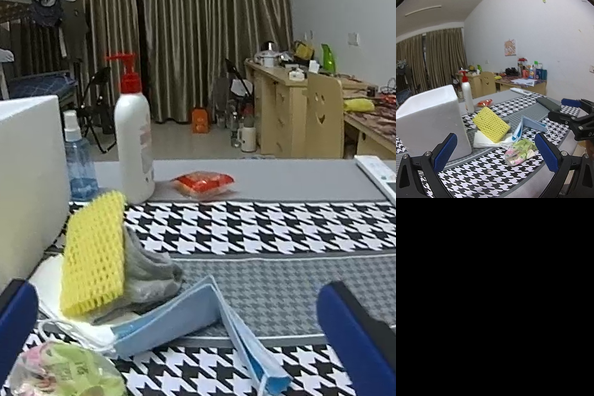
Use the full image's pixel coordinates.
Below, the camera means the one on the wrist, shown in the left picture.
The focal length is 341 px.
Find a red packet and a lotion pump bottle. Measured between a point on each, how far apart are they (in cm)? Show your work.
Red packet: at (203, 181), depth ≈ 45.9 cm
Lotion pump bottle: at (135, 135), depth ≈ 42.6 cm
Difference in the image plane ≈ 10.7 cm
Depth difference = 45.9 - 42.6 = 3.3 cm
Distance = sqrt(difference in the image plane^2 + depth difference^2) = sqrt(10.7^2 + 3.3^2) = 11.2 cm
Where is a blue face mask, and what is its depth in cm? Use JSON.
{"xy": [203, 321], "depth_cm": 24.7}
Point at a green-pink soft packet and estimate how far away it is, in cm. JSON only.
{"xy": [72, 378], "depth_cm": 18.1}
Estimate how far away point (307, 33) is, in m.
2.858
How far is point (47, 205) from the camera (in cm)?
36.0
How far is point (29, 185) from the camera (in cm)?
32.1
